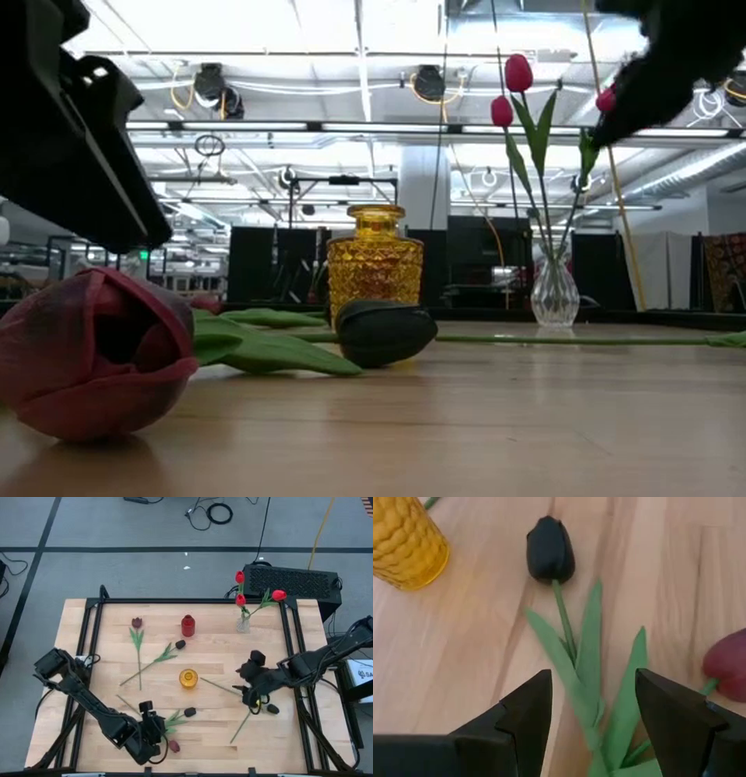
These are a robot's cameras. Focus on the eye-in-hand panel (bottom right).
Operator question: how far should I jog the arm left/right and up/down to center on the near-black tulip at [549, 548]?
0.023 m to the left / 0.055 m up
To aim the TCP right at the yellow vase at [381, 535], is that up or down in the image?
up
How far does the hand need to go straight ahead to be even with the near-black tulip at [549, 548]?
about 0.077 m
would 0.2 m of forward travel leave the gripper short of the yellow vase at [381, 535]
no
How far to the side of the end effector does the yellow vase at [381, 535] lie?
0.127 m to the left
